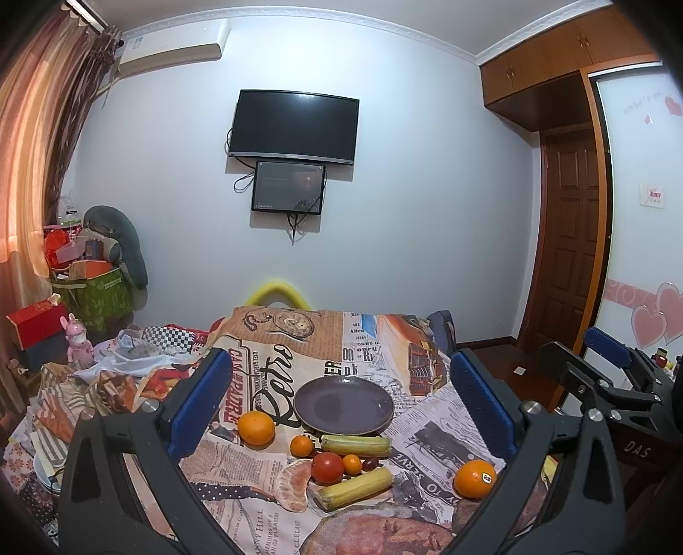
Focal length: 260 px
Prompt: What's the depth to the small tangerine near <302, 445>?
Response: 34.2 cm.

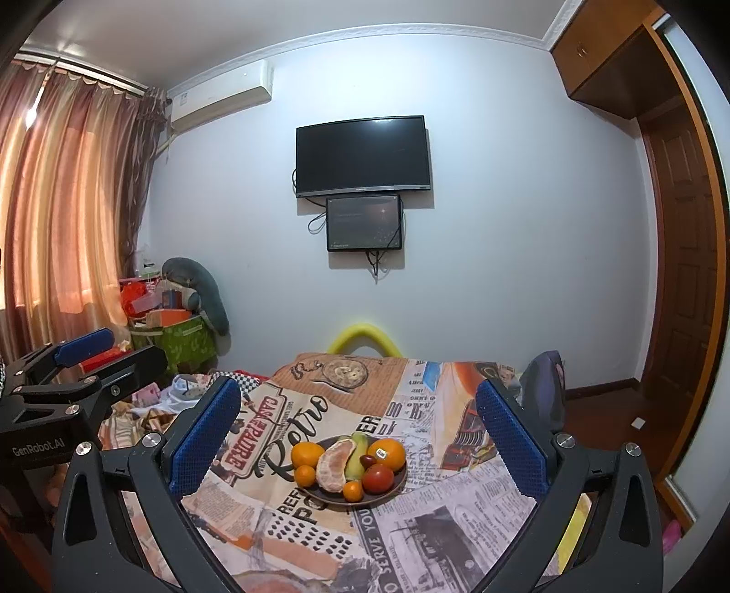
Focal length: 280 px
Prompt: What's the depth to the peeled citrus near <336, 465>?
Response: 39.5 cm.

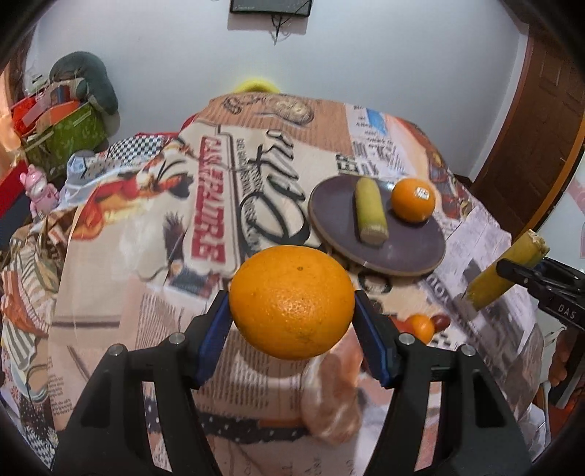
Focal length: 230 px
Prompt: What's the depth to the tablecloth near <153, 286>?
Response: 19.1 cm.

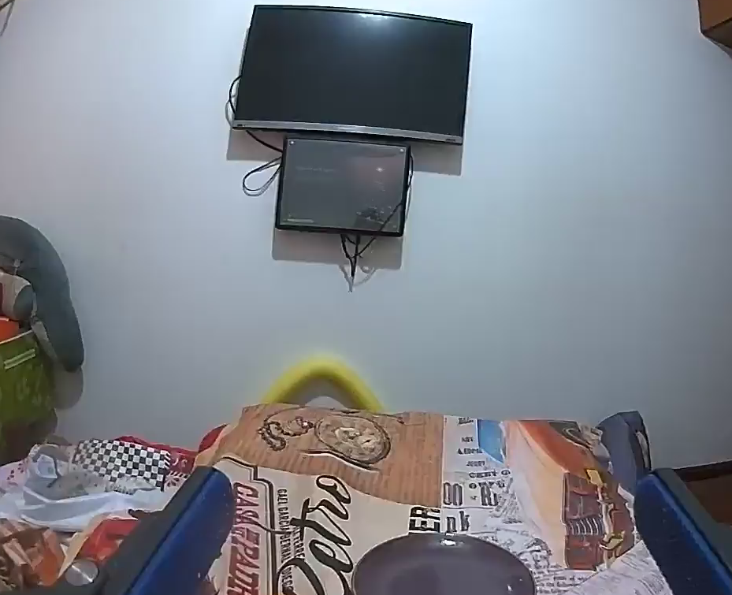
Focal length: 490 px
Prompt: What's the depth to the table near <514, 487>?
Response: 68.1 cm.

